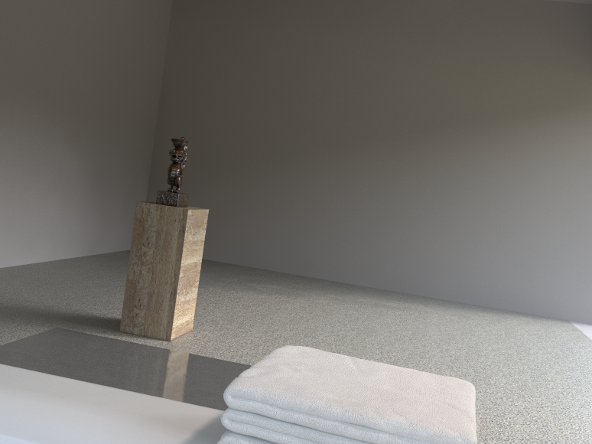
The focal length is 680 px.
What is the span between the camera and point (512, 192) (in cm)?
656

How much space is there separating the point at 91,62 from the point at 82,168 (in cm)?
91

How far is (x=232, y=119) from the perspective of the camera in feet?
23.3

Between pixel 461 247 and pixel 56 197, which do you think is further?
pixel 461 247

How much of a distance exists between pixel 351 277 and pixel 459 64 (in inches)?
93.0

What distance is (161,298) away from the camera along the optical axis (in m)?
3.55

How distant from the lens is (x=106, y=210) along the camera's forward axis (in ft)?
21.2

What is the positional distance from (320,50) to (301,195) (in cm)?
148

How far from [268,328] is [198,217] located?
0.93 m

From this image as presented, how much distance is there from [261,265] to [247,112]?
5.22ft

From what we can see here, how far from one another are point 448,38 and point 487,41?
0.37 metres

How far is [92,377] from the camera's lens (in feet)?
9.18

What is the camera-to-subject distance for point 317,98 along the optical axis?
6.92 meters

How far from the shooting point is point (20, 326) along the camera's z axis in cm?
343

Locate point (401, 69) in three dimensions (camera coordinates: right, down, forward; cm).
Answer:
(106, -152, 674)

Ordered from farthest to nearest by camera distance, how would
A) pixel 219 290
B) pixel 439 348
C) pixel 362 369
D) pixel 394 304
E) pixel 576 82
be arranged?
pixel 576 82 → pixel 394 304 → pixel 219 290 → pixel 439 348 → pixel 362 369

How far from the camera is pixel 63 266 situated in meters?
5.47

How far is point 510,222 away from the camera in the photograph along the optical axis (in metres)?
6.57

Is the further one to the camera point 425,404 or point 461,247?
point 461,247

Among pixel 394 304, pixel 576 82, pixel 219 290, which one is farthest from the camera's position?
pixel 576 82

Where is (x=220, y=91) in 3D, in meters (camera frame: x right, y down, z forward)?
(-0.79, -1.37, 7.12)

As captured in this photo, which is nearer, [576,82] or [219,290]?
[219,290]

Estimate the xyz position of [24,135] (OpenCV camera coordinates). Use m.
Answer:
(-2.00, -0.64, 5.03)
